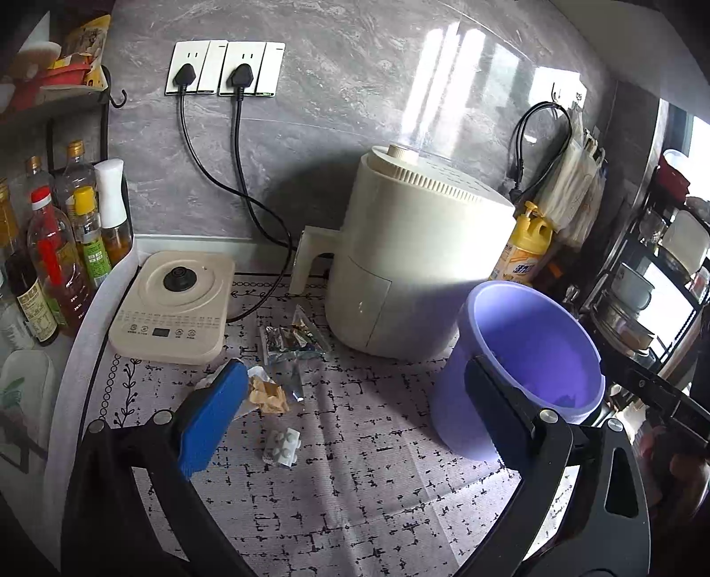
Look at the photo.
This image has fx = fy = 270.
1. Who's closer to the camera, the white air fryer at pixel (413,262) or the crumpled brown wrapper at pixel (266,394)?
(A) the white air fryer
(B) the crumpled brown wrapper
B
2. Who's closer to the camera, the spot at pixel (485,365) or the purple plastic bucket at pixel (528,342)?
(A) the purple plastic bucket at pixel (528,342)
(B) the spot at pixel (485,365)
B
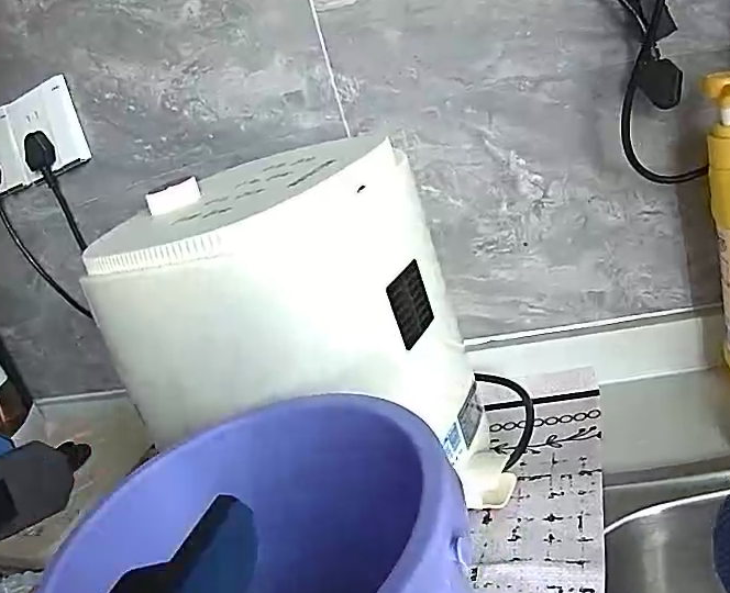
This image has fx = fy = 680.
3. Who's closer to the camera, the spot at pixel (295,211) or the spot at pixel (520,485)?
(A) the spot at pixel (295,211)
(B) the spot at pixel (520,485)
A
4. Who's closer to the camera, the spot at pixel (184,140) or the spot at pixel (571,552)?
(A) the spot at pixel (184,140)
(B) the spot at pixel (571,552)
B
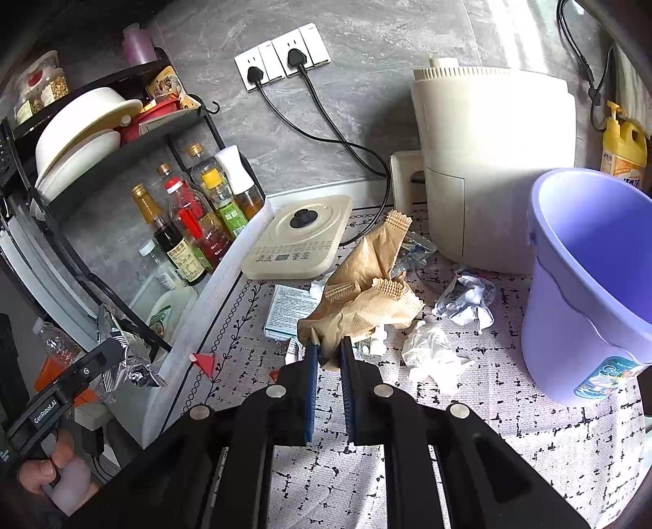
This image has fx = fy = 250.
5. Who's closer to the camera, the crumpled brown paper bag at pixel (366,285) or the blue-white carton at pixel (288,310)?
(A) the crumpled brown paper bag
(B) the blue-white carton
A
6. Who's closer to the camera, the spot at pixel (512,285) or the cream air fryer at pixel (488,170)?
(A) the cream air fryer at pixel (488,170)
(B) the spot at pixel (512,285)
A
